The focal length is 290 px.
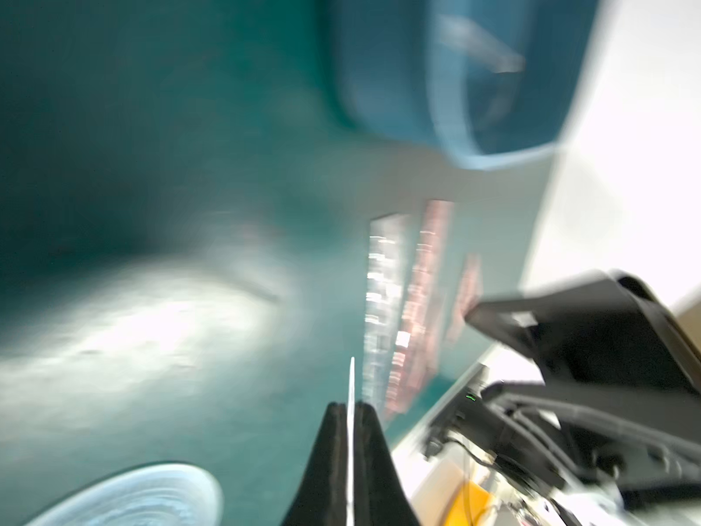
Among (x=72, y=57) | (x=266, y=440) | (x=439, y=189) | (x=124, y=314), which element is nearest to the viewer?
(x=72, y=57)

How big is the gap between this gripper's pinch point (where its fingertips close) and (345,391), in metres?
0.141

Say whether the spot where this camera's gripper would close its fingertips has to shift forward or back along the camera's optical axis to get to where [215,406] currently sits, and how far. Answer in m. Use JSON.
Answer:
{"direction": "forward", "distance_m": 0.051}

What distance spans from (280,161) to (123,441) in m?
0.126

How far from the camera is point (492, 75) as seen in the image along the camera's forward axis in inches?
9.95

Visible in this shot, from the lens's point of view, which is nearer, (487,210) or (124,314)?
(124,314)

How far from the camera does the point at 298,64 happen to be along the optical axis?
126mm

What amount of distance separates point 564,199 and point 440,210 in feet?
1.556

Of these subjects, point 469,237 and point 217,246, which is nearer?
point 217,246

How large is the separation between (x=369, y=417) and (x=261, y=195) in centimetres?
9.5

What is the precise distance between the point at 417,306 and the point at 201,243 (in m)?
0.208

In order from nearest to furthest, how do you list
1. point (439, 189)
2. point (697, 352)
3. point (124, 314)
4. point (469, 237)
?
point (124, 314)
point (697, 352)
point (439, 189)
point (469, 237)

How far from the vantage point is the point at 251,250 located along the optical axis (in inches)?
5.35

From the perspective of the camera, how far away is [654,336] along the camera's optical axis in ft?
0.455

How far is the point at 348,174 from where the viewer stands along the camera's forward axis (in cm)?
16.6

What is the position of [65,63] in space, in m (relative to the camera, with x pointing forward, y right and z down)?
(0.079, -0.077, -0.051)

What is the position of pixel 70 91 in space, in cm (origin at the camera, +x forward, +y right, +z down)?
(8.1, -7.8, -4.5)

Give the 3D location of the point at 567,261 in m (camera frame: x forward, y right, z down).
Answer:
(0.600, 0.444, -0.004)

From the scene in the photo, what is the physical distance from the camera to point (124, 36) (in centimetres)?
8.5

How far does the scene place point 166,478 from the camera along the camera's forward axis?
0.138 metres

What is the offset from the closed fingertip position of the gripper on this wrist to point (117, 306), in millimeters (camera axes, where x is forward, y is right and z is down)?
(8, -83, -34)

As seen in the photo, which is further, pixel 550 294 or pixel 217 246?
pixel 550 294

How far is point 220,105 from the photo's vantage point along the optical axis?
0.109 m

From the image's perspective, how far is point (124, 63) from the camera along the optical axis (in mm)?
87

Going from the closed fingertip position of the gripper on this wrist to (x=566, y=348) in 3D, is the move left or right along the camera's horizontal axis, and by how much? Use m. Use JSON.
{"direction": "right", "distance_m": 0.118}

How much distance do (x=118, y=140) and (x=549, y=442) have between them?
25.7 cm

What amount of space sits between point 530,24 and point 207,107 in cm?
30.1
